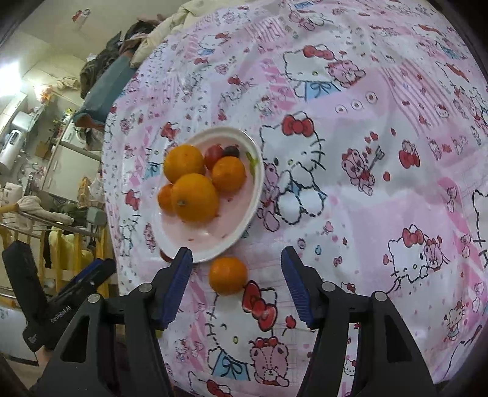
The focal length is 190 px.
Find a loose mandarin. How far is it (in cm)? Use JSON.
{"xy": [228, 275], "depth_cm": 17.9}
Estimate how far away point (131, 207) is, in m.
0.33
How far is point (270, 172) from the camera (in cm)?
21.6
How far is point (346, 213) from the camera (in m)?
0.16
